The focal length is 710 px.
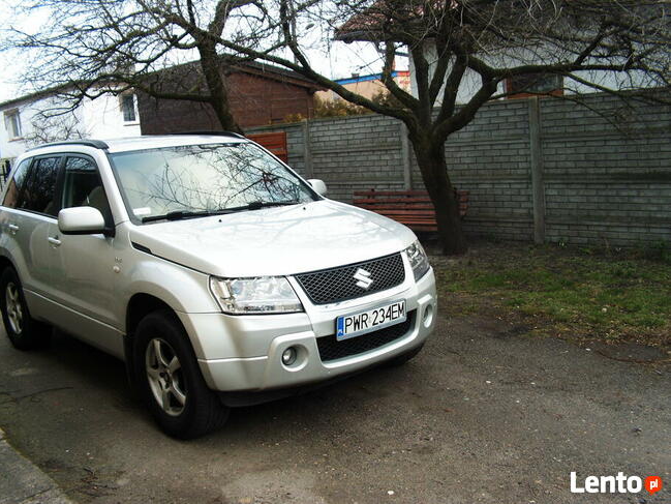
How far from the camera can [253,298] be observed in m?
3.98

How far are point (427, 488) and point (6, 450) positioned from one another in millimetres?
2536

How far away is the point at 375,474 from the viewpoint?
3.74 m

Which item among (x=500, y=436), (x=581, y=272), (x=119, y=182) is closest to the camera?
(x=500, y=436)

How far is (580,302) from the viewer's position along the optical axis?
22.9ft

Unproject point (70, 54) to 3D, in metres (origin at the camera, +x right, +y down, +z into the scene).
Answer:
(-3.63, -2.71, 9.79)

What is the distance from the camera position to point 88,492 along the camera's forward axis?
375 cm

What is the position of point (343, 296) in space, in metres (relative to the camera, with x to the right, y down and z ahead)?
(0.05, 0.26, 4.21)

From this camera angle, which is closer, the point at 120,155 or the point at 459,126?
the point at 120,155

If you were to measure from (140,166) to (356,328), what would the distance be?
6.88 feet

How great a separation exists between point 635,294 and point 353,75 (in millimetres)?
4002

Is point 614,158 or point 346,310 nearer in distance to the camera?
point 346,310

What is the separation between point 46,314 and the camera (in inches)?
228

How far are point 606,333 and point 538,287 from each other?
1737 mm

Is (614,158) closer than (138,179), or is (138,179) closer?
(138,179)

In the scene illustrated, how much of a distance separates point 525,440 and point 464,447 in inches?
14.2

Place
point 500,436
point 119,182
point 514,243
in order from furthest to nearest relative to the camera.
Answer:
point 514,243
point 119,182
point 500,436

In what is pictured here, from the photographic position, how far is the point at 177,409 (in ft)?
14.4

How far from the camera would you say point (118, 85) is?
421 inches

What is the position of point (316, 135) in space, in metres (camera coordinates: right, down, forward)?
(-0.33, -2.10, 12.85)

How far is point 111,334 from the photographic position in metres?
4.87

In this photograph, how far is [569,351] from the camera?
5634mm

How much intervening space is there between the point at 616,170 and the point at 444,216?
7.40 ft
